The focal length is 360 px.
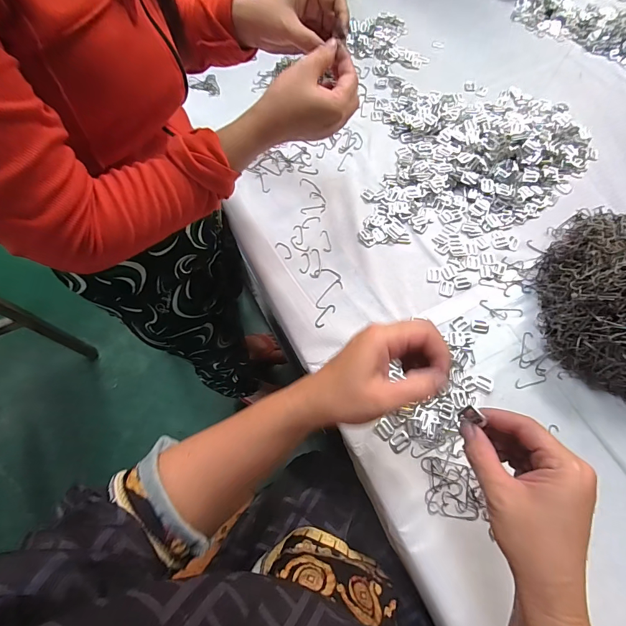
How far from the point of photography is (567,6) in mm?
742

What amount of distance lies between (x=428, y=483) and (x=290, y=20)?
53.1cm

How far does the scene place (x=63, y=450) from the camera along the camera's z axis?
1.242 meters

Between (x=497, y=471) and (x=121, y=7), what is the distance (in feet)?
1.504

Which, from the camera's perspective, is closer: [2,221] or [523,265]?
[2,221]

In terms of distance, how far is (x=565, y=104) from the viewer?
0.632 m

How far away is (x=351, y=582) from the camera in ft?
1.171

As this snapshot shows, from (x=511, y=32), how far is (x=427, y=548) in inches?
36.91

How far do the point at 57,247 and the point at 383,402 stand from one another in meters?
0.291

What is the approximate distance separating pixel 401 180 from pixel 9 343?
1376 mm

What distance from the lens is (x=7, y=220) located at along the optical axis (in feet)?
0.926

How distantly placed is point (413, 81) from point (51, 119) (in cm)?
62.0

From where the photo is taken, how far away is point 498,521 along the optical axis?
0.230m

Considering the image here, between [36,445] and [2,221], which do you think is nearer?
[2,221]

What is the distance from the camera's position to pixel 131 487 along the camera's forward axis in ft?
0.924

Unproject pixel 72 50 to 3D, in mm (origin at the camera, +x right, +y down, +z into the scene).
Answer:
(-181, -198, 280)

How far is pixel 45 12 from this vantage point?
252 mm

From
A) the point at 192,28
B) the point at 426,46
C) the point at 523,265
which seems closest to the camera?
the point at 192,28

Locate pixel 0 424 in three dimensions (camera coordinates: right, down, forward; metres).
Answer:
(-1.019, 0.363, 1.210)

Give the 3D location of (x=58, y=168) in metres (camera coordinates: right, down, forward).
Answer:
(-0.197, -0.112, 0.288)

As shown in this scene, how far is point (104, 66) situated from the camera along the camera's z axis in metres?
0.309

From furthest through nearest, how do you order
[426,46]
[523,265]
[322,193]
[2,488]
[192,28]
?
1. [2,488]
2. [426,46]
3. [322,193]
4. [523,265]
5. [192,28]

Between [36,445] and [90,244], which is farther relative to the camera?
[36,445]
